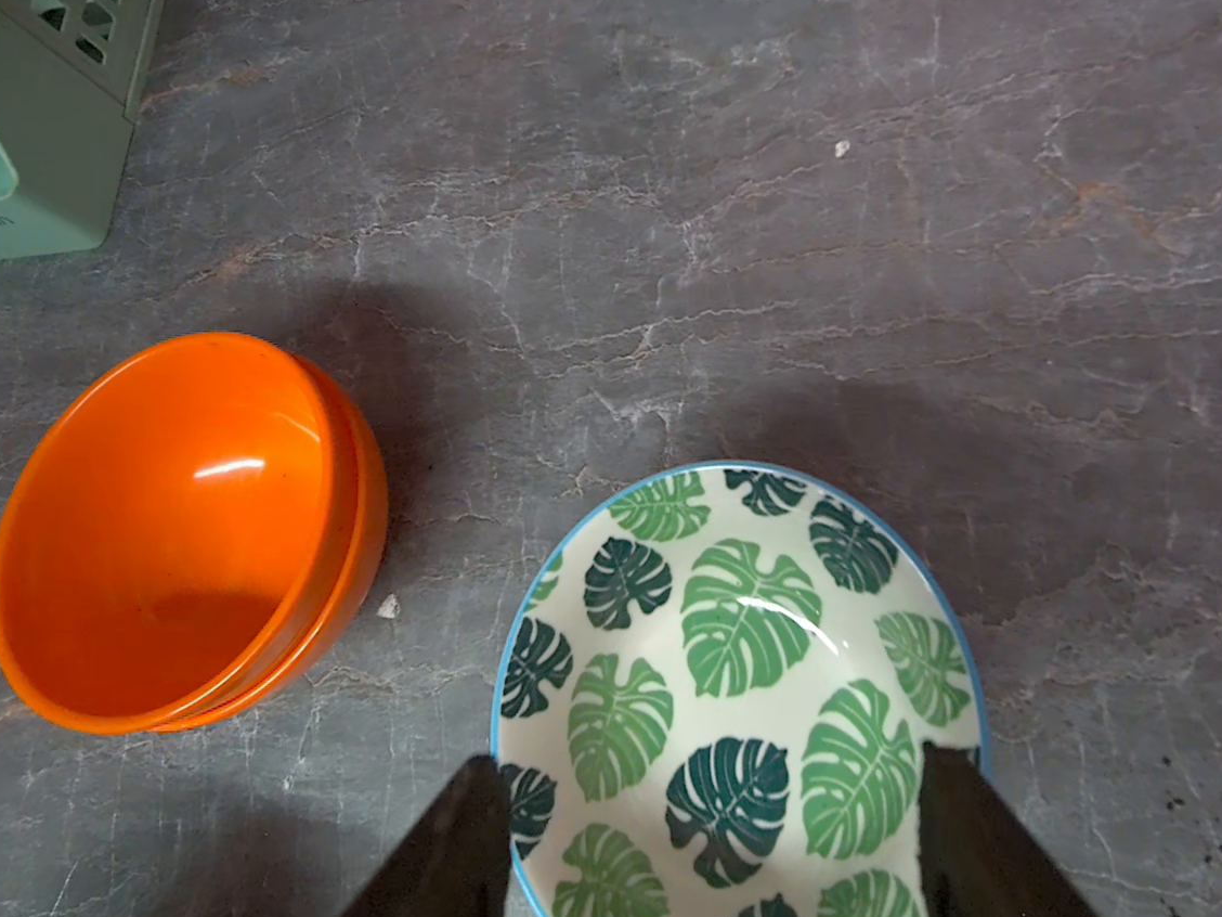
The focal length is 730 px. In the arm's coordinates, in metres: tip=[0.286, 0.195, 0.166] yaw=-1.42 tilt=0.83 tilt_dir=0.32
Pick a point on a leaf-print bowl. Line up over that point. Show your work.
Leaf-print bowl: at (739, 668)
Where the gripper would land: (784, 725)
Error right in the image ≈ -0.013 m
Error up in the image ≈ 0.015 m
Image right, in the arm's axes = (cos(yaw), sin(yaw)) = (cos(-1.42), sin(-1.42)) = (0.150, -0.989)
Image up, in the arm's axes = (-sin(yaw), cos(yaw)) = (0.989, 0.150)
Move = error right × image right + error up × image up = -0.013 × (0.150, -0.989) + 0.015 × (0.989, 0.150) = (0.013, 0.015) m
New position = tip + move = (0.286, 0.195) + (0.013, 0.015) = (0.299, 0.210) m
Distance to move = √(0.013² + 0.015²) = 0.01985 m
Already lined up (within 0.02 m)? 0.01985 < 0.02, so yes
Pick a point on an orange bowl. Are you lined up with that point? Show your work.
Orange bowl: at (183, 509)
Where the gripper would land: (784, 725)
Error right in the image ≈ -0.208 m
Error up in the image ≈ 0.062 m
Image right, in the arm's axes = (cos(yaw), sin(yaw)) = (cos(-1.42), sin(-1.42)) = (0.150, -0.989)
Image up, in the arm's axes = (-sin(yaw), cos(yaw)) = (0.989, 0.150)
Move = error right × image right + error up × image up = -0.208 × (0.150, -0.989) + 0.062 × (0.989, 0.150) = (0.030, 0.215) m
New position = tip + move = (0.286, 0.195) + (0.030, 0.215) = (0.316, 0.410) m
Distance to move = √(0.030² + 0.215²) = 0.217 m
Lined up (within 0.02 m)? 0.217 ≥ 0.02, so no
